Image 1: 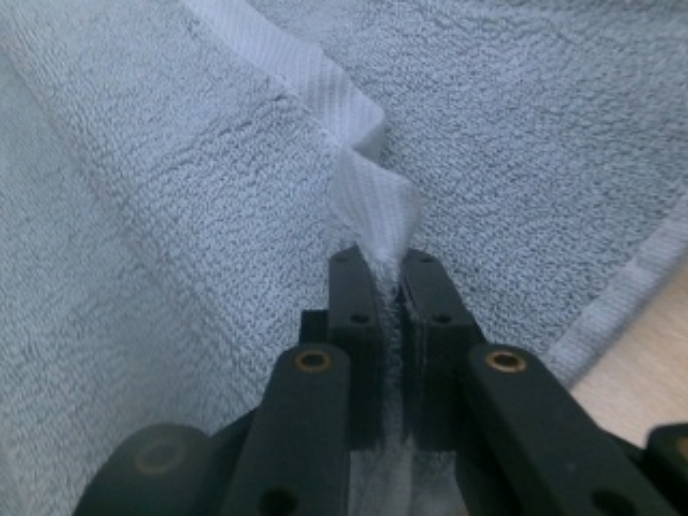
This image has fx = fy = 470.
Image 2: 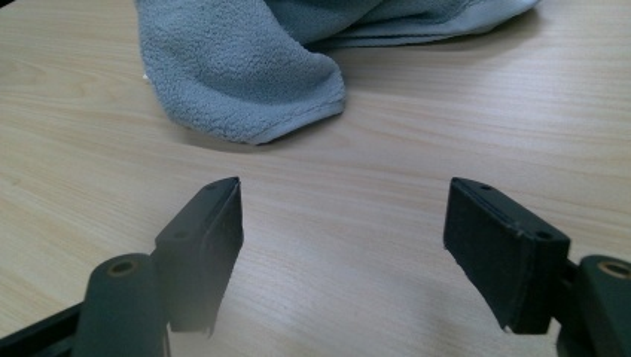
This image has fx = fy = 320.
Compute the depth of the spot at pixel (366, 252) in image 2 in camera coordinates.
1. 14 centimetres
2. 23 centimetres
1.
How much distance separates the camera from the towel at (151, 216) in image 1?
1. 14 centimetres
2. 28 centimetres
1.
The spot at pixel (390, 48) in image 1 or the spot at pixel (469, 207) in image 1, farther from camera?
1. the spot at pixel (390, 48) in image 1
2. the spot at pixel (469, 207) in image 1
1.
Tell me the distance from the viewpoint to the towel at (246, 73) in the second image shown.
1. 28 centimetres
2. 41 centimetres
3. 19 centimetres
3.
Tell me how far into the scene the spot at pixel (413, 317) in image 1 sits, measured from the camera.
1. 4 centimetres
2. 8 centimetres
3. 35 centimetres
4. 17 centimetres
2.
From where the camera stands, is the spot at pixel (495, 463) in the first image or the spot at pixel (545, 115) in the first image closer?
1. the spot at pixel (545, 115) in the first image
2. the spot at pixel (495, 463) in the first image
2.
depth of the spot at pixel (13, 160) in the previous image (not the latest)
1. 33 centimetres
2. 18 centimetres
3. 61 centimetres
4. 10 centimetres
2.
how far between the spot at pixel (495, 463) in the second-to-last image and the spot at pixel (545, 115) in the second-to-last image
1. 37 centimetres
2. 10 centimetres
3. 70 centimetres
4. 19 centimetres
2.
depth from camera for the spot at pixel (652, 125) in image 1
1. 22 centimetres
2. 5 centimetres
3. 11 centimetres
3.
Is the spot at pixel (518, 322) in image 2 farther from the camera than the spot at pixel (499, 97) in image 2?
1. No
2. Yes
1.
